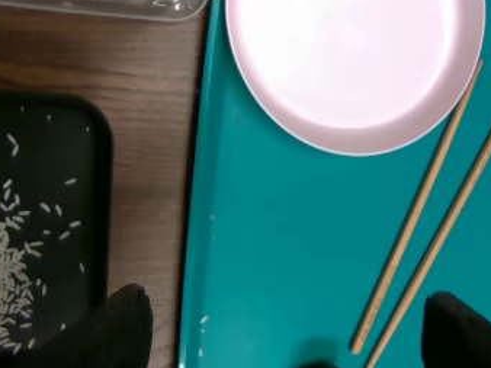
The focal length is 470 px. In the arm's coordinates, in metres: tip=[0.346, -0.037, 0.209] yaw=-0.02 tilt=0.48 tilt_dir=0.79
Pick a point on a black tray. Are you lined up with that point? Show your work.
Black tray: pixel (57, 125)
Where the gripper would land: (172, 157)
Offset right in the picture ~ -0.064 m
Offset up in the picture ~ 0.022 m
Picture right, in the arm's axes = (cos(yaw), sin(yaw)) = (cos(-0.02), sin(-0.02)) = (1.000, -0.020)
Picture up, in the arm's axes = (-sin(yaw), cos(yaw)) = (0.020, 1.000)
Move = offset right * picture right + offset up * picture up = -0.064 * (1.000, -0.020) + 0.022 * (0.020, 1.000) = (-0.064, 0.023) m
Goal = tip + move = (0.346, -0.037) + (-0.064, 0.023) = (0.282, -0.014) m
Length of the move = sqrt((-0.064)**2 + 0.023**2) = 0.068 m
Lined up (within 0.02 m)? 0.068 >= 0.02, so no
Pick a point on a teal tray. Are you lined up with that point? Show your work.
Teal tray: pixel (298, 208)
Where the gripper would land: (172, 157)
Offset right in the picture ~ 0.085 m
Offset up in the picture ~ -0.040 m
Picture right, in the arm's axes = (cos(yaw), sin(yaw)) = (cos(-0.02), sin(-0.02)) = (1.000, -0.020)
Picture up, in the arm's axes = (-sin(yaw), cos(yaw)) = (0.020, 1.000)
Move = offset right * picture right + offset up * picture up = 0.085 * (1.000, -0.020) + (-0.040) * (0.020, 1.000) = (0.084, -0.042) m
Goal = tip + move = (0.346, -0.037) + (0.084, -0.042) = (0.430, -0.079) m
Length of the move = sqrt(0.084**2 + (-0.042)**2) = 0.094 m
Lined up (within 0.02 m)? 0.094 >= 0.02, so no
